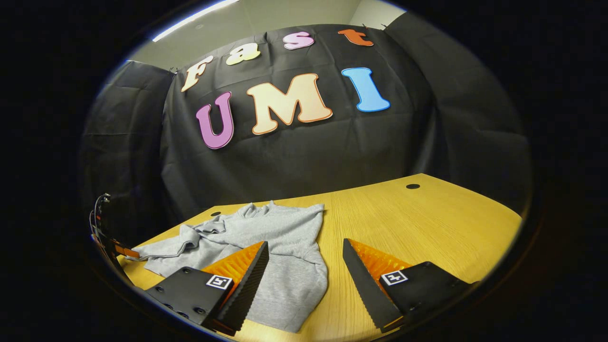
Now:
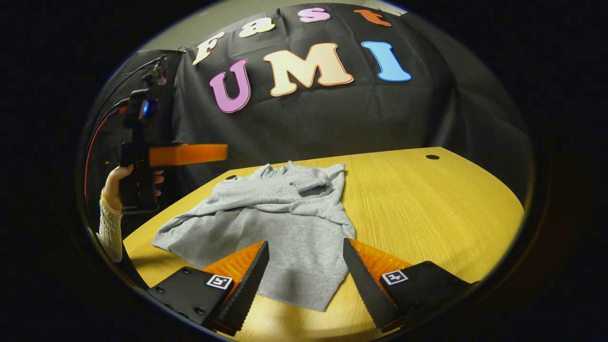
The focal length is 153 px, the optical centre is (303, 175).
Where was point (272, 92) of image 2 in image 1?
[254, 130]
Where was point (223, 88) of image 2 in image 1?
[208, 122]
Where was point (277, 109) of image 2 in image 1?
[259, 147]
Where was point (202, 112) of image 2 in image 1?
[189, 145]
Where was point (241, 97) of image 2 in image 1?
[224, 133]
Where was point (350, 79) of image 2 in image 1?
[329, 113]
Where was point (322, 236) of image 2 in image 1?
[297, 273]
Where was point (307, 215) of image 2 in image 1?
[283, 255]
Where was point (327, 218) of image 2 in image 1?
[302, 258]
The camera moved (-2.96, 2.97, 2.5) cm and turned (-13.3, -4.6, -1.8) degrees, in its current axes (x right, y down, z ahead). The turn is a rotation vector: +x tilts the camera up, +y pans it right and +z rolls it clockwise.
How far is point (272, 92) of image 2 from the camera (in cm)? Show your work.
Same point in image 1: (254, 130)
Lens distortion: too large to triangulate
Depth by eye ≈ 61.1 cm
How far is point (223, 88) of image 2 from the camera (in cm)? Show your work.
Same point in image 1: (208, 122)
Lens distortion: too large to triangulate
Depth by eye ≈ 61.6 cm
